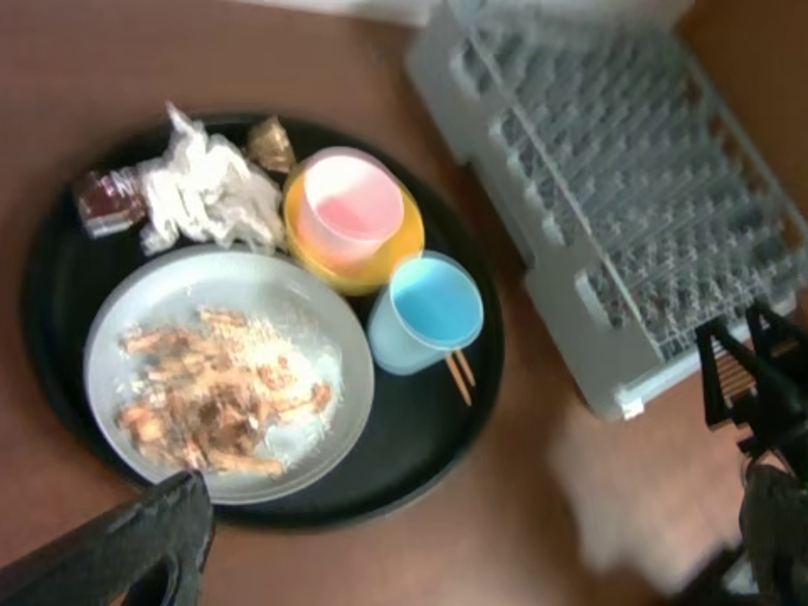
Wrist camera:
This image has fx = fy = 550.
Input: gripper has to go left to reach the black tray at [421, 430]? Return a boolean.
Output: True
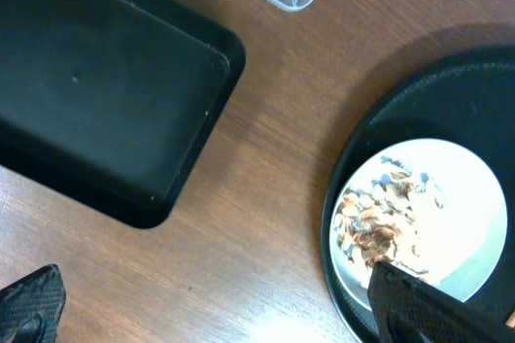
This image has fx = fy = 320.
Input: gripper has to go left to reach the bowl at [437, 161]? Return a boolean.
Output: False
